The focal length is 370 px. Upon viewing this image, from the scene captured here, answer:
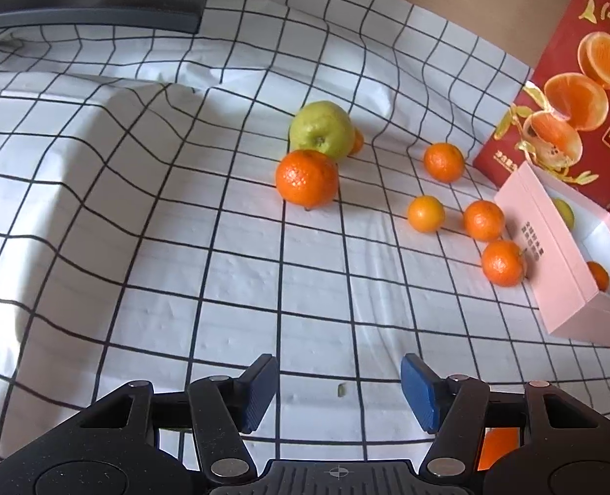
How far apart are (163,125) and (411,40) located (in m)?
0.308

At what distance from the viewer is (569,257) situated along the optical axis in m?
0.270

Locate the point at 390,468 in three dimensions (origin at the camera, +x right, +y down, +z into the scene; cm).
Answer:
(1.5, 4.0, 5.7)

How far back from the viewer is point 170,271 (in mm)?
212

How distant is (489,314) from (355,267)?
0.398ft

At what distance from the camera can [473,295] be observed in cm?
27.9

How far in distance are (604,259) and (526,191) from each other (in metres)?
0.198

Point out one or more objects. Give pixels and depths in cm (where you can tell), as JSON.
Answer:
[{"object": "green apple", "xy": [321, 129], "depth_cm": 29.1}, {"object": "largest", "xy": [307, 185], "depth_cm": 25.7}, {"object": "small orange", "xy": [598, 276]}, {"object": "red fruit carton", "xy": [596, 91], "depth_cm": 30.7}, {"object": "pink box", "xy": [577, 287], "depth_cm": 25.2}]

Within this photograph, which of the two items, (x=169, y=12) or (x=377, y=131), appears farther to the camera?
(x=377, y=131)

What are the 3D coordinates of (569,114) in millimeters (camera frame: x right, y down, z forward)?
(317, -171, 341)

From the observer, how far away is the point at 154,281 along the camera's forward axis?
0.204 meters

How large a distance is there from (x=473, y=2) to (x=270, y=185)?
34.6 cm

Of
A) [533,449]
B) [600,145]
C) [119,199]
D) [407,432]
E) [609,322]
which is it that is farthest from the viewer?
[600,145]

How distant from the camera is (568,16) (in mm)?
280

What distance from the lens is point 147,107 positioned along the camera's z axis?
275mm

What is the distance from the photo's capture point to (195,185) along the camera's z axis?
10.61 inches

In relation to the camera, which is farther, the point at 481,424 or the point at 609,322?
the point at 609,322

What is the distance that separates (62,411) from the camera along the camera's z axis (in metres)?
0.136
